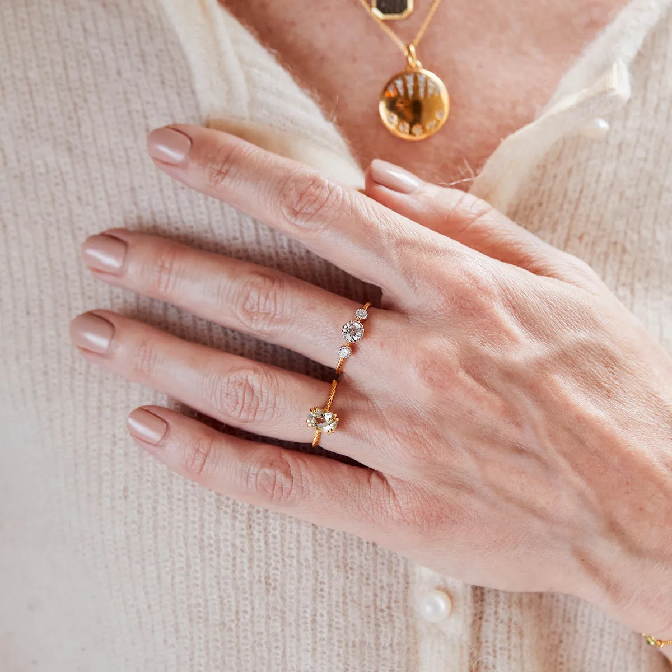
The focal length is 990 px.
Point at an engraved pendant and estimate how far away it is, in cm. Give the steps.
Pixel: (414, 103)
Edges: (405, 139), (419, 61)
Apparent span = sqrt((419 - 405)^2 + (139 - 61)^2) = 79 px
True span: about 2.0 cm
Depth = focal length * true span / apparent span = 990 * 2.0 / 79 = 25.1 cm
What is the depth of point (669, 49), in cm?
25.6
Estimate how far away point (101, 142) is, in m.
0.23
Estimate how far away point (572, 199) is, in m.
0.26
